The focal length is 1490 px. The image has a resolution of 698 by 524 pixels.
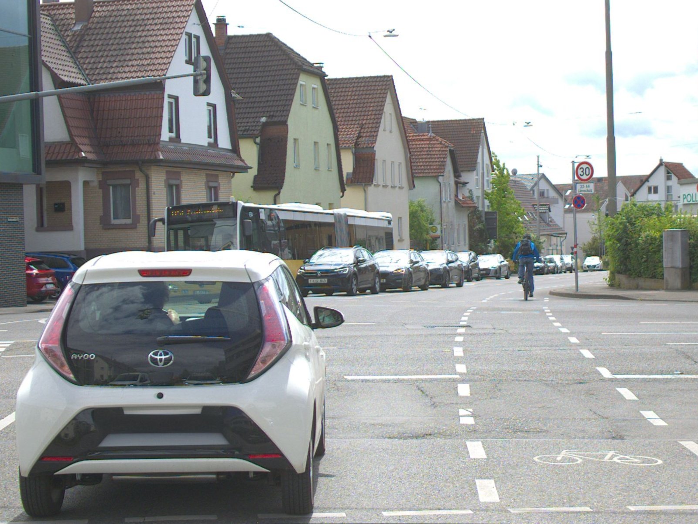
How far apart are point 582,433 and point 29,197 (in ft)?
111

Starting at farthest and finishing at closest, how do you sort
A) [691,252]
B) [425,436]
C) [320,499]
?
[691,252] > [425,436] > [320,499]

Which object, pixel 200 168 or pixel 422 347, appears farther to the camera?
pixel 200 168

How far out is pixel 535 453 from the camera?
36.0 feet

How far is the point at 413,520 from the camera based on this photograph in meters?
8.46

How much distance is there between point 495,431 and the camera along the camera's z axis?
1228 cm

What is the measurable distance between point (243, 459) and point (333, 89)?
210ft

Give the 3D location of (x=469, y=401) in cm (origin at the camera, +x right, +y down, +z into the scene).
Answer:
(116, 133, 1441)

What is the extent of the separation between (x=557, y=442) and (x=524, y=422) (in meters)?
1.25

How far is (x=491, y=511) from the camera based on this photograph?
28.5 feet

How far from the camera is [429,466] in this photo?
10.3 m

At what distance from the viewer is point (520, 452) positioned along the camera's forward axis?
11.1 meters

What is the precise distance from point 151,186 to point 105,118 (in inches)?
116

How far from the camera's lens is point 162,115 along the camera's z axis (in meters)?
52.5

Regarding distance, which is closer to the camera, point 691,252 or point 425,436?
point 425,436

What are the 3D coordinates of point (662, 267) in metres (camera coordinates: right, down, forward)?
(8.60, 0.13, 40.92)

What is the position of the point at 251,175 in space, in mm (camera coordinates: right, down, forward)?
(-4291, -3778, 65603)

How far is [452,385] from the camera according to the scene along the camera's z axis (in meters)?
15.8

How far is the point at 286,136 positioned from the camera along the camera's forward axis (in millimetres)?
65713

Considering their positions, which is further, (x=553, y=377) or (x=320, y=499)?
(x=553, y=377)

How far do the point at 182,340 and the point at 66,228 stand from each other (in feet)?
146

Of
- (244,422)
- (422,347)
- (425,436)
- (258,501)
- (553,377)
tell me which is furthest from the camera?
(422,347)

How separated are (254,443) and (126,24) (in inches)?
1953
